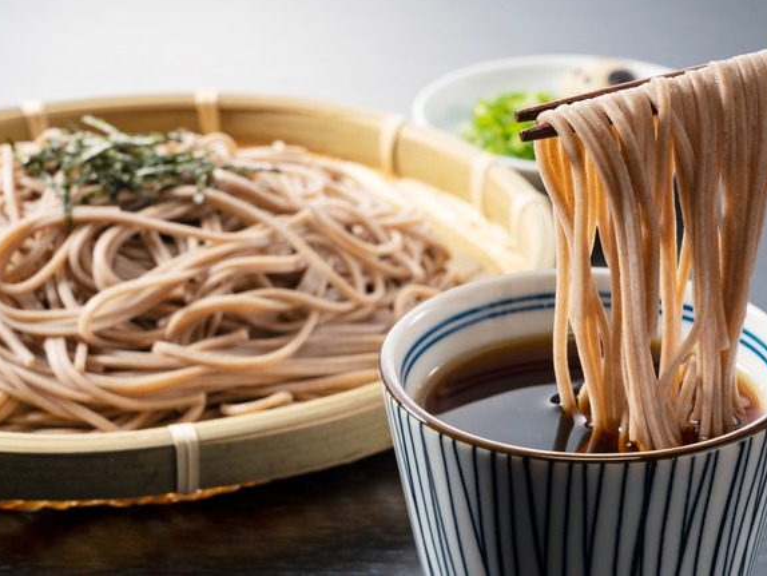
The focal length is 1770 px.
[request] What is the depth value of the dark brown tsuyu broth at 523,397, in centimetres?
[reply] I'd say 35.6 cm.
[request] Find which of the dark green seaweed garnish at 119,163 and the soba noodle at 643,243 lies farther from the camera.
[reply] The dark green seaweed garnish is more distant.
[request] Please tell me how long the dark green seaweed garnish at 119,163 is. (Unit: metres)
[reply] My estimate is 0.066 m.
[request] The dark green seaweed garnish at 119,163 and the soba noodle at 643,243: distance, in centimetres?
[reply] 22.7 cm
